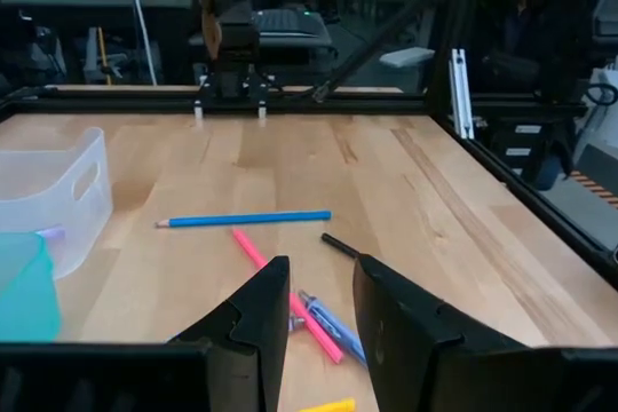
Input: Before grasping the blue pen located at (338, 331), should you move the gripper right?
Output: Yes.
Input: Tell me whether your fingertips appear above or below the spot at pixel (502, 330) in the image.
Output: Above.
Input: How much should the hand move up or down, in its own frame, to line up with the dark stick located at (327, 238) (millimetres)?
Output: 86 mm down.
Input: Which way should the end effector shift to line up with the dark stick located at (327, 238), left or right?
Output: Right.
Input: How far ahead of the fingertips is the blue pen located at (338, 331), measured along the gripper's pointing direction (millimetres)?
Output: 111 mm.
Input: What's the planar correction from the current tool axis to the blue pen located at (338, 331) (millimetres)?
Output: 22 mm right / 107 mm down.
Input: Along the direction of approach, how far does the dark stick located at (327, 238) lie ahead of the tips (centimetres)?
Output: 21.6 cm.
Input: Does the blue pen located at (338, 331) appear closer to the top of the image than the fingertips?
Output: No.
